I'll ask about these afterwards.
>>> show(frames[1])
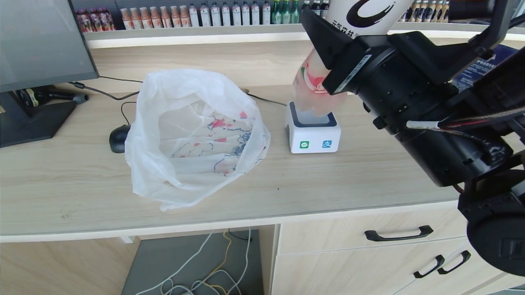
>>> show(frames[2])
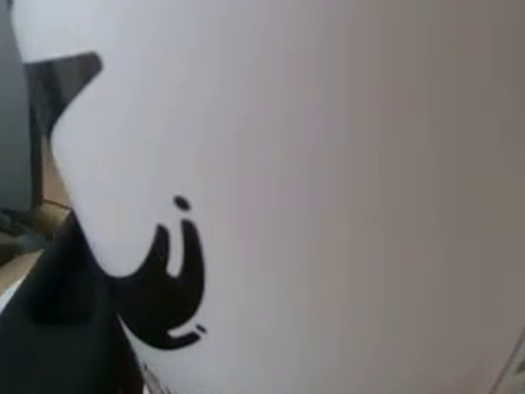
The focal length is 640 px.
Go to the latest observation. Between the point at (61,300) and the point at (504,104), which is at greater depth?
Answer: point at (61,300)
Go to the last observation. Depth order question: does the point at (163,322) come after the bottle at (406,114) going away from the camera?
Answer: Yes.
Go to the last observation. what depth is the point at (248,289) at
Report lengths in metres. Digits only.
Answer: 0.061
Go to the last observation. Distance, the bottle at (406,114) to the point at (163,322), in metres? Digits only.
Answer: 0.036
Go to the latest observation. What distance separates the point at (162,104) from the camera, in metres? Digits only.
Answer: 0.053
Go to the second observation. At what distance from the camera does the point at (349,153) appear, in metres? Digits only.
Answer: 0.051
